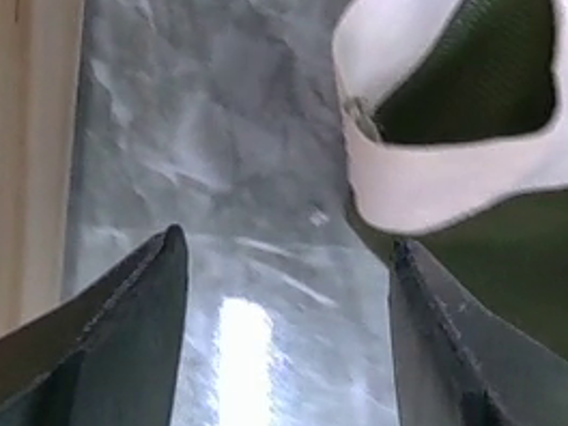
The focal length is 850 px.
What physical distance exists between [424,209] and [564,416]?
0.113 m

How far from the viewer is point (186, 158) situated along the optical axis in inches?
8.47

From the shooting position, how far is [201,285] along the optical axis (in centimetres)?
22.0

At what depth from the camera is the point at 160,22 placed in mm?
210

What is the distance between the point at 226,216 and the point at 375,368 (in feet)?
0.180

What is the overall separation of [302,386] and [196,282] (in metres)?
0.038

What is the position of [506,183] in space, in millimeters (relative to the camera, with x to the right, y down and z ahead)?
(49, -6, 183)

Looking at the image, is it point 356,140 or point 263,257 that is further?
point 263,257

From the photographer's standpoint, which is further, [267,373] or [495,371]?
[267,373]

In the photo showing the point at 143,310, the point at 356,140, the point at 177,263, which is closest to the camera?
the point at 143,310

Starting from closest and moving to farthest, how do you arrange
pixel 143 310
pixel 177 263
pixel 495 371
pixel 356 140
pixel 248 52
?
pixel 495 371, pixel 143 310, pixel 177 263, pixel 356 140, pixel 248 52

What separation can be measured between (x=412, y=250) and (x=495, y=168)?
0.053 m

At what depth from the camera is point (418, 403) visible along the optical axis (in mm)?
111

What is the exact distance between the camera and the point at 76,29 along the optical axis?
207 mm

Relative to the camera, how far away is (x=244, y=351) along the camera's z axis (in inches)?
8.74

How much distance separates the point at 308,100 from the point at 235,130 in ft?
0.066

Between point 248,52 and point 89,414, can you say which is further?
point 248,52

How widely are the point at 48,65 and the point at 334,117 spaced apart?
6.9 centimetres

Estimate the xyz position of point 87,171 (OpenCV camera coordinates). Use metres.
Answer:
(-0.050, -0.011, 0.218)

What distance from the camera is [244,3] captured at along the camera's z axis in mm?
208

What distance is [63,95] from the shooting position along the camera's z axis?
205mm

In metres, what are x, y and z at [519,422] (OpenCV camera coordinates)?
(0.020, 0.018, 0.072)

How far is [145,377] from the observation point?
12.1 cm
